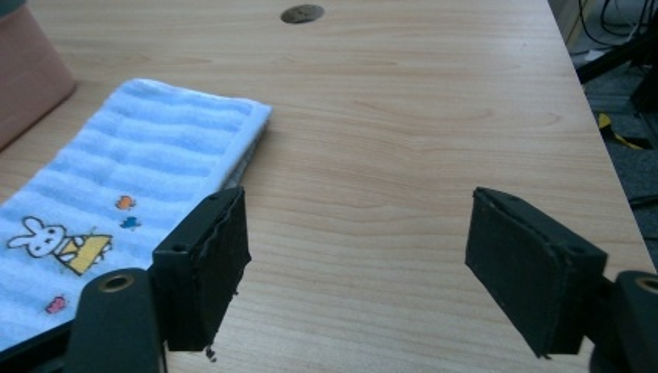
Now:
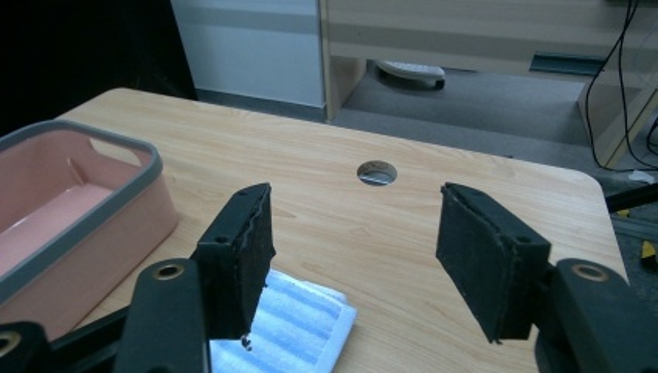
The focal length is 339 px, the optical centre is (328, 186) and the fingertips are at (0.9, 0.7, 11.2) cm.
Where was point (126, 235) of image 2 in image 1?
out of view
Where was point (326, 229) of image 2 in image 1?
[247, 64]
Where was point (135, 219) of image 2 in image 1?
[4, 62]
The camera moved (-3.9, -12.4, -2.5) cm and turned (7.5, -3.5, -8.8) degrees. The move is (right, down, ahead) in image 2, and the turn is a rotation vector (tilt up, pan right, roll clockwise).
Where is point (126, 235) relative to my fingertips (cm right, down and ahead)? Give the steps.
In image 1: out of view, so can't triangulate
Depth by eye ~ 30.0 cm
Right of the camera ~ -18.1 cm
Down from the camera ~ 4.4 cm
Offset = (right, down, depth) - fingertips = (-18.1, 4.4, 30.0) - (0.9, 0.7, 11.2) = (-19.0, 3.7, 18.8) cm
Between the fingers? no
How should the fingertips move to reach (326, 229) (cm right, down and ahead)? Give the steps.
In image 1: (247, 64)
Lens distortion: small
Without the rotation = (247, 64) rotated by (-7.5, 3.5, 8.8) degrees = (286, 104)
Parallax in y = 104 - 229 = -125 px
Pixels from centre = 104 - 186 = -82 px
Depth = (focal length * move down - pixels from centre * move ahead) / parallax = (339 * (-12.4) - (-82) * (-2.5)) / (-125) = (-4203.6 - 205) / (-125) = -4408.6 / (-125) = 35.3 cm
Right of the camera = (x - centre x) * depth / focal length = (326 - 328) * 35.3 / 339 = -0.2 cm
Down from the camera = (y - centre y) * depth / focal length = (229 - 186) * 35.3 / 339 = 4.5 cm
Offset = (right, down, depth) - fingertips = (-0.2, 4.5, 35.3) - (0.9, 0.7, 11.2) = (-1.1, 3.8, 24.1) cm
Between the fingers? no
